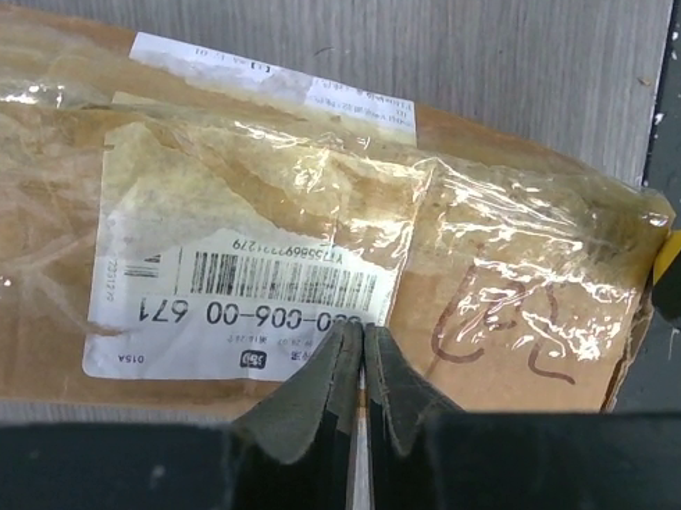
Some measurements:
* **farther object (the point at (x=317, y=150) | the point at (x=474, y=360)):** point at (x=474, y=360)
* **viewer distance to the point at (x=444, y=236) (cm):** 13.8
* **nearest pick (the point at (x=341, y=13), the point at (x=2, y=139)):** point at (x=2, y=139)
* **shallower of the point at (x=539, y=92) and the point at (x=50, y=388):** point at (x=50, y=388)
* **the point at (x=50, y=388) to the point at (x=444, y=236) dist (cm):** 10.1
